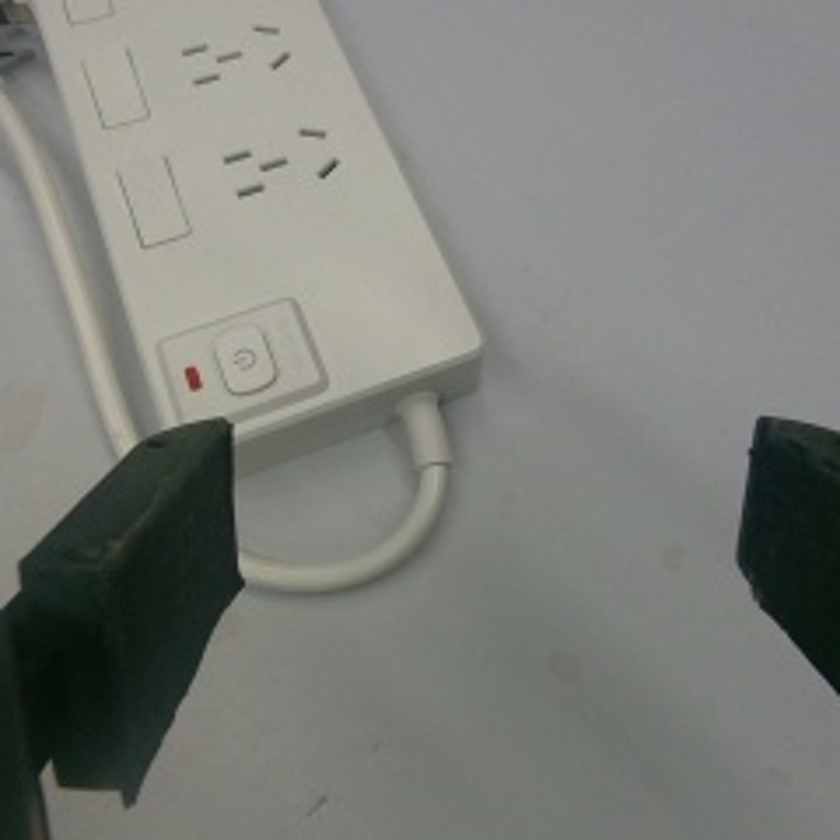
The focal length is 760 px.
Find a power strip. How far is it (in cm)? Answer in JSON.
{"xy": [299, 320], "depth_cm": 19.7}
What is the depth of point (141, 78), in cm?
22.8
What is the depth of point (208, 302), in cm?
20.0
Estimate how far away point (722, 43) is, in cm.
27.5
